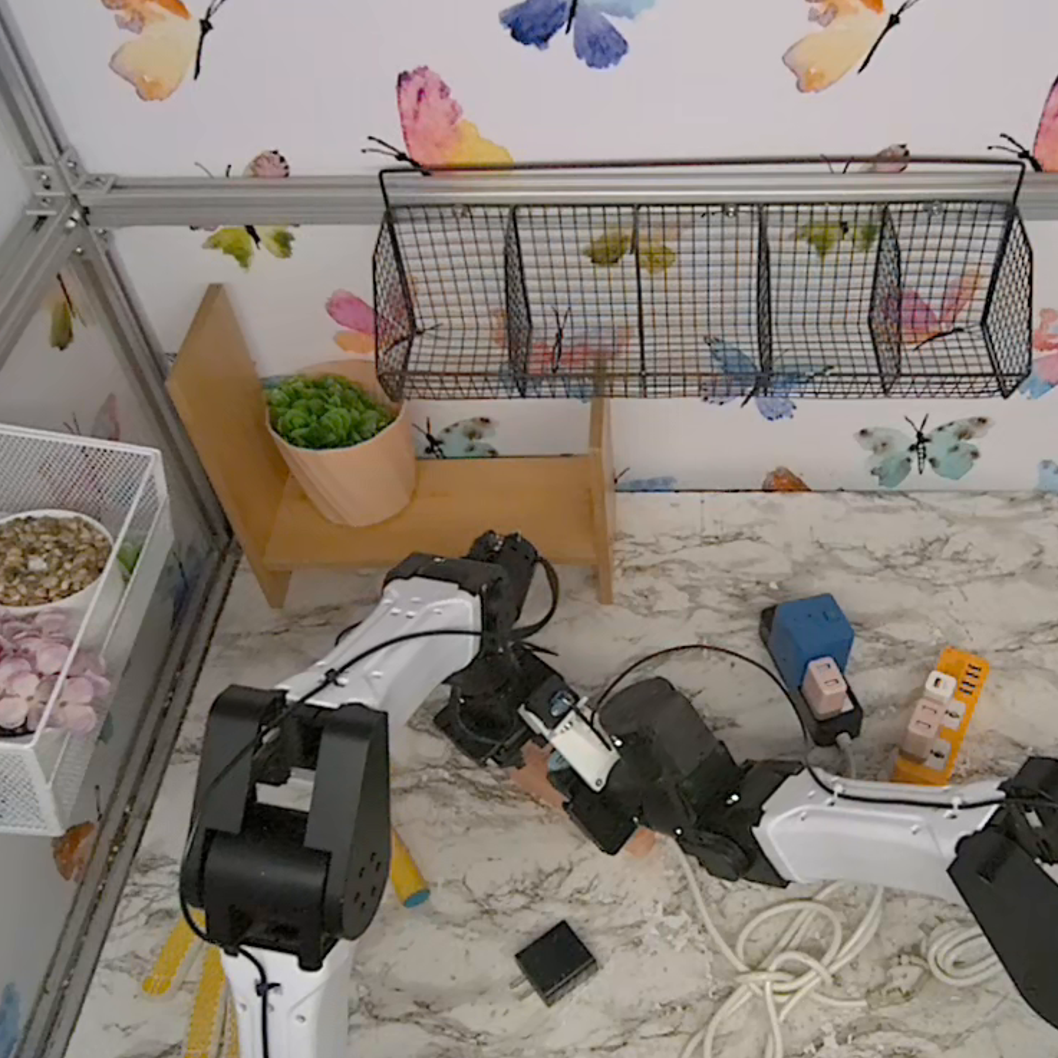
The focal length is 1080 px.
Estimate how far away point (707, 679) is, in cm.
108.7
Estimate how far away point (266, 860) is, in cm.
56.4
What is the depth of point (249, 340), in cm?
109.0
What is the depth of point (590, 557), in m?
1.092
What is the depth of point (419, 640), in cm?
66.9
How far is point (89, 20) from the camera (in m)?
0.856
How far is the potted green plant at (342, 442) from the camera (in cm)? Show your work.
Edge pixels: (269, 442), (415, 442)
Real span: about 13.8 cm
Apparent span = 415 - 269 = 146 px
Depth = focal length * real span / apparent span = 1080 * 13.8 / 146 = 102.1 cm
